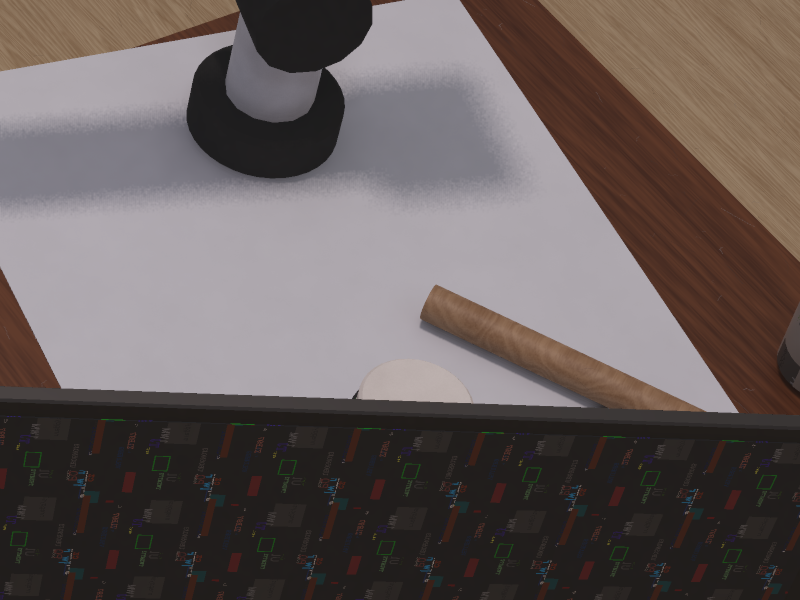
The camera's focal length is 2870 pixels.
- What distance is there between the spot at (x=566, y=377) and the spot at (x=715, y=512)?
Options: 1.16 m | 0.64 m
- 0.64 m
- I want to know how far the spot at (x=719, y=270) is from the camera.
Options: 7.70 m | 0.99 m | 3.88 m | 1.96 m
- 1.96 m
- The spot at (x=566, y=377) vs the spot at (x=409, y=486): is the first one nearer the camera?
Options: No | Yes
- No
